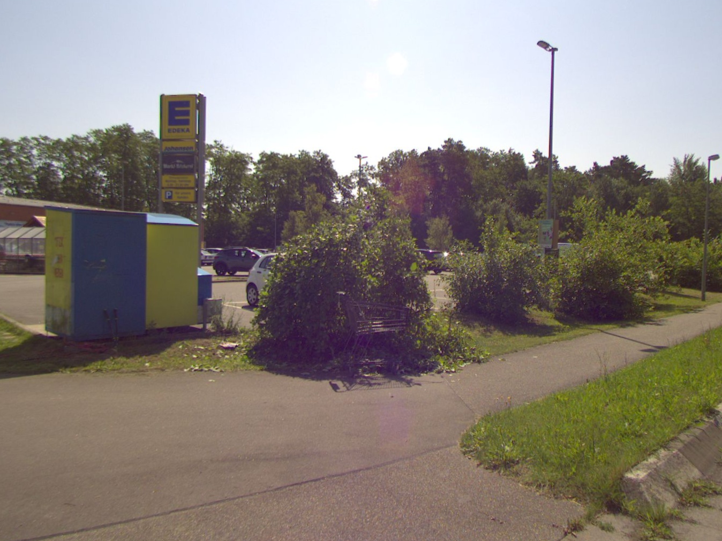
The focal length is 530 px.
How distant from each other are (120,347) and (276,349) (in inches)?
97.0

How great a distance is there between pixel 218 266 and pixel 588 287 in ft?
66.7

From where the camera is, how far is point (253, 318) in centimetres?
911

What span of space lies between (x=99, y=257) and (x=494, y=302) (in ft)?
31.7

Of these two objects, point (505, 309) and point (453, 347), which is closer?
point (453, 347)

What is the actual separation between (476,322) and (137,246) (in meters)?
8.09

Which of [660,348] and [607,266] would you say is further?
[607,266]

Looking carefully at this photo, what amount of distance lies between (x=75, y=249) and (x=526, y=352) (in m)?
7.73

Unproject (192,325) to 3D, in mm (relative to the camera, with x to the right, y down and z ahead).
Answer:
(-3348, 1042, 10573)

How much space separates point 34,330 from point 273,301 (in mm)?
4291

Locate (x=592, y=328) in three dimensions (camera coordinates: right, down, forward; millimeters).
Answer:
(5688, 1368, 13064)

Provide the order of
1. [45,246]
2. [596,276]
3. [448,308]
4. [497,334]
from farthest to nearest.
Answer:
[596,276] > [448,308] > [497,334] > [45,246]

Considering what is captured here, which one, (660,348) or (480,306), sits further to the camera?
(480,306)

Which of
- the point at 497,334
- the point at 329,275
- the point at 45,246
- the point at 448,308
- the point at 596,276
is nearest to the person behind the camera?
the point at 329,275

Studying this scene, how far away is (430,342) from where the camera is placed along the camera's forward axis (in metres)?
8.53

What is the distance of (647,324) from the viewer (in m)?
13.9

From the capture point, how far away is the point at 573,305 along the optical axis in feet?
54.0

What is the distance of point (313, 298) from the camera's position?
8.40 metres

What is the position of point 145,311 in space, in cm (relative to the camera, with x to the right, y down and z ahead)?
(-382, 69, 946)

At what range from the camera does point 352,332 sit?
320 inches

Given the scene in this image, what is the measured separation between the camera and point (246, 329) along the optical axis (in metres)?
10.3

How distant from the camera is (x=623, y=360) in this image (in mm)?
8691

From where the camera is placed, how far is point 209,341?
30.7 ft
